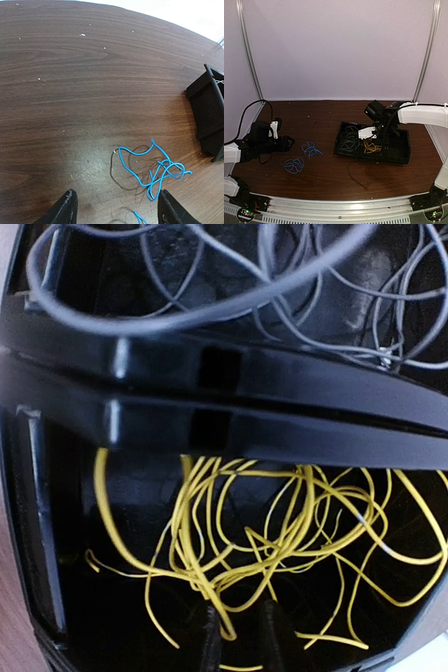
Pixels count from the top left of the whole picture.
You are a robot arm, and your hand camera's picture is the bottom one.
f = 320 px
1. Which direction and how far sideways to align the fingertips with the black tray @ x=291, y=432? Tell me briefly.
It comes to 0.3 in to the right.
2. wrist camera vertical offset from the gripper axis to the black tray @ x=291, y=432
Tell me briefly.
Should be 2.6 in up.
